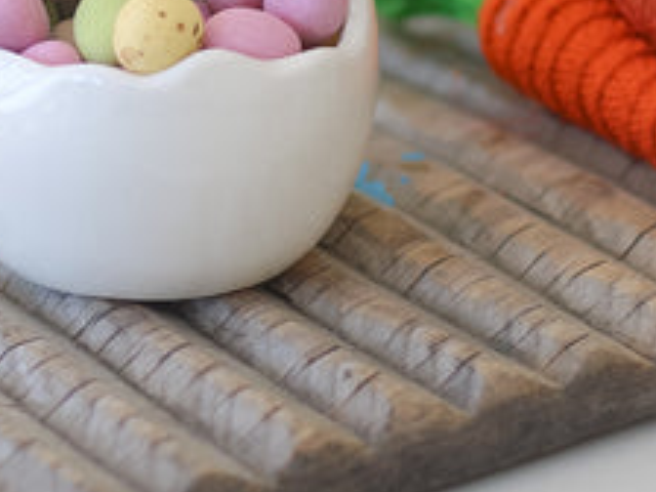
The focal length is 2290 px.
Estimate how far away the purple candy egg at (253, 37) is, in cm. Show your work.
Endpoints: (204, 25), (302, 45)
Actual size ≈ 2.5 cm
Apparent size = sqrt((302 - 204)^2 + (45 - 25)^2) = 100 px
Distance from the camera = focal length * actual size / apparent size = 2290 * 2.5 / 100 = 57.2 cm
